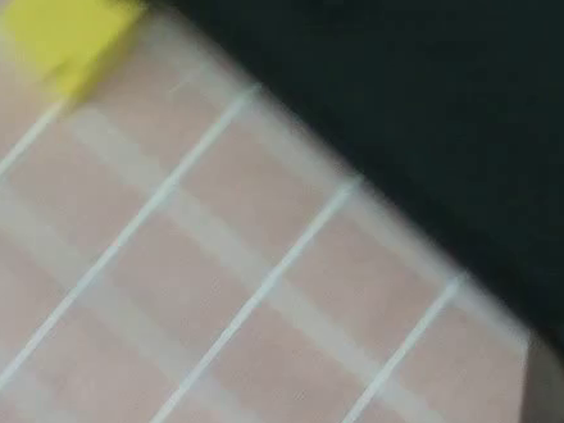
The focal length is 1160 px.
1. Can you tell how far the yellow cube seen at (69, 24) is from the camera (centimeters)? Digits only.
38
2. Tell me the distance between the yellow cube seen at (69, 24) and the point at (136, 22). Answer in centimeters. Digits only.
2
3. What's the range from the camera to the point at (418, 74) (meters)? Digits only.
0.41
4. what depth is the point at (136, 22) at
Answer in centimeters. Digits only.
39
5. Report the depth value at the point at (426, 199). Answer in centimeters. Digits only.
40
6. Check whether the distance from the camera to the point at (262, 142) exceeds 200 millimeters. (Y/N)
Y
